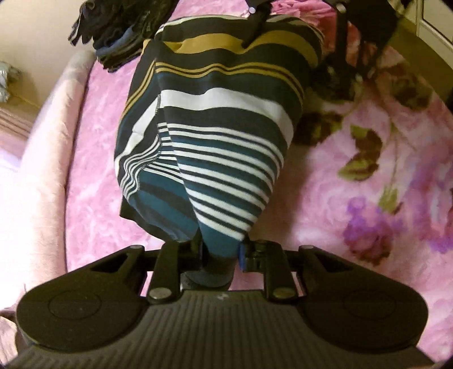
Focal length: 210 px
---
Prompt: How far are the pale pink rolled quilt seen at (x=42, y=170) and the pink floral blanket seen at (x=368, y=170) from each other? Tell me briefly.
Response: My estimate is 76.2 cm.

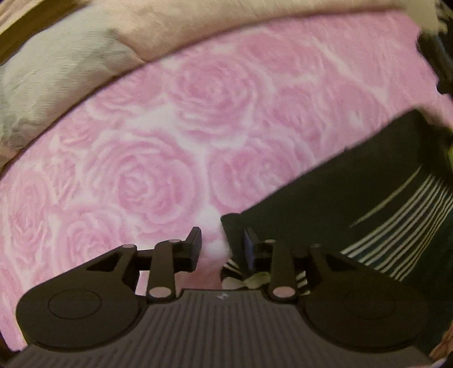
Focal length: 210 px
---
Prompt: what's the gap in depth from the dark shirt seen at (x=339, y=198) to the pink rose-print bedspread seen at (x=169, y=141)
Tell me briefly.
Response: About 4.8 cm.

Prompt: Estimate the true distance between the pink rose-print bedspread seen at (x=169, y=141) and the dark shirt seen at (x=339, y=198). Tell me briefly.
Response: Around 18.9 cm, point to point.

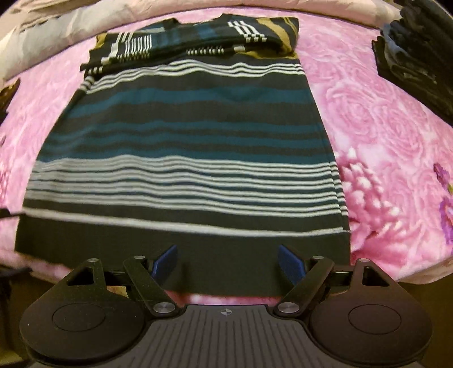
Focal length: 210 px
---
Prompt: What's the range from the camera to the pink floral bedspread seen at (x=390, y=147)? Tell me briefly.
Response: Roughly 21.2 cm from the viewpoint.

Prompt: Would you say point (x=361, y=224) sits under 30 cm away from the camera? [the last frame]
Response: yes

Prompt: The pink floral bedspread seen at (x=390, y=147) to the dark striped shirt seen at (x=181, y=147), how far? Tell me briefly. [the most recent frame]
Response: About 26.9 cm.

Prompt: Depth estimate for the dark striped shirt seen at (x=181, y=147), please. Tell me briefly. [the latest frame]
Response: Estimated at 23.0 cm.

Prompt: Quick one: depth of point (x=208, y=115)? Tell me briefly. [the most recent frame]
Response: Its depth is about 24.3 cm.

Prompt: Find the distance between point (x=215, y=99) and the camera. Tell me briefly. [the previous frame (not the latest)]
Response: The depth is 24.6 cm.

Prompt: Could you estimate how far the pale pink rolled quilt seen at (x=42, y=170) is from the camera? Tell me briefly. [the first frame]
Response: Somewhere near 47.5 cm.

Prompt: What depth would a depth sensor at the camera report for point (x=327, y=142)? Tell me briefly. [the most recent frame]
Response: About 21.5 cm.

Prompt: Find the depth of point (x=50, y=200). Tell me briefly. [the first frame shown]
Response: Around 43.0 cm.

